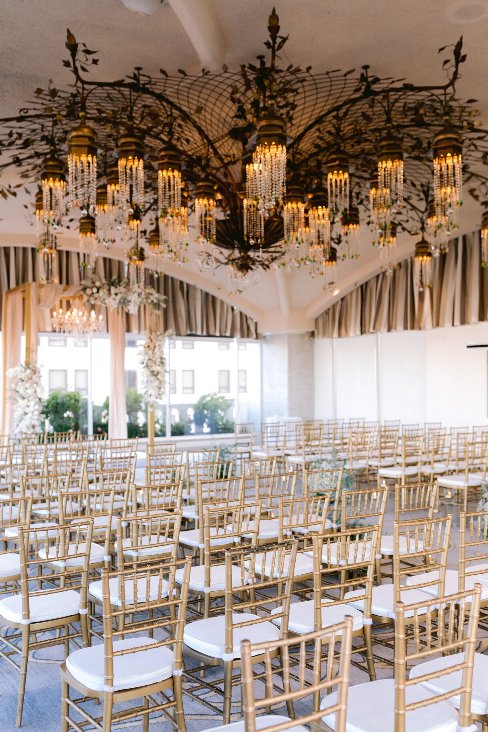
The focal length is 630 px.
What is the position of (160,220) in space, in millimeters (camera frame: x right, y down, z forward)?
(-944, -1639, 7082)

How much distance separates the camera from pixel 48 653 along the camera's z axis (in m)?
3.97

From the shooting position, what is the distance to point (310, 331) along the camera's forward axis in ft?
57.2

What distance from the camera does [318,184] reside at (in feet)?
23.2

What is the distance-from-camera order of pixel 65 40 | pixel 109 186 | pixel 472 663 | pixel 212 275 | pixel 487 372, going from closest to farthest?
pixel 472 663
pixel 65 40
pixel 109 186
pixel 487 372
pixel 212 275

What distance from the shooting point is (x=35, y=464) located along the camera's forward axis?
22.4 feet

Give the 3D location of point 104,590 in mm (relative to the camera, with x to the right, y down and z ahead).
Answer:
(-557, 896, 2510)

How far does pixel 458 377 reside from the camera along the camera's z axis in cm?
1317

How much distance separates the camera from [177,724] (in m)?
2.77

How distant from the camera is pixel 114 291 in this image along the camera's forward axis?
38.2 feet

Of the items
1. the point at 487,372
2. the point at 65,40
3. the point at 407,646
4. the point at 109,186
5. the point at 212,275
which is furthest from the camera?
the point at 212,275

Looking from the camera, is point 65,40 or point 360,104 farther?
point 360,104

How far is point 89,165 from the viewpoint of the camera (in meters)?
5.20

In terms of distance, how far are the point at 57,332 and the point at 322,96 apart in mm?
9231

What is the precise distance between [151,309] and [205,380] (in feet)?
15.4

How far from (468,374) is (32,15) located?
1059 cm

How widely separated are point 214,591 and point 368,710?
1487 mm

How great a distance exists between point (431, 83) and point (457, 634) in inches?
209

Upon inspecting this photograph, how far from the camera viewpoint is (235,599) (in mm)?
4797

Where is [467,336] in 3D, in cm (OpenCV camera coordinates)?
(464, -60, 1303)

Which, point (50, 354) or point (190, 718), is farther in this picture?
point (50, 354)

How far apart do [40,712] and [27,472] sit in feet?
9.21

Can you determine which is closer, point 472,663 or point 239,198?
point 472,663
